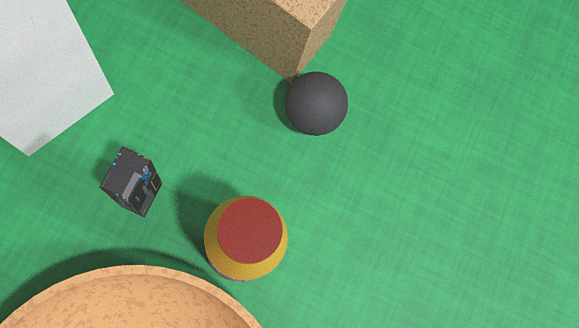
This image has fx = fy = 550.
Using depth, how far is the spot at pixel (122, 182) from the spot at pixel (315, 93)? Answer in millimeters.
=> 130 millimeters
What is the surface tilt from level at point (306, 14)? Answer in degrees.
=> 0°
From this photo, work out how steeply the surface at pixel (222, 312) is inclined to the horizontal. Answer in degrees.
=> 59°
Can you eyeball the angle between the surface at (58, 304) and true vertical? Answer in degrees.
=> 30°
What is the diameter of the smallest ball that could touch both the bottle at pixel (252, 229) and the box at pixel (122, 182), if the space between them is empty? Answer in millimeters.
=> 42 millimeters
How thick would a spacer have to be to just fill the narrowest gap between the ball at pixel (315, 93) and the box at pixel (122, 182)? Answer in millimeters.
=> 91 millimeters
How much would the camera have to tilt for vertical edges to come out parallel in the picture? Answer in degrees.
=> 75°
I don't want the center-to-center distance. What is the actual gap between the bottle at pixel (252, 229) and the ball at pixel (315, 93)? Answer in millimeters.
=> 63 millimeters
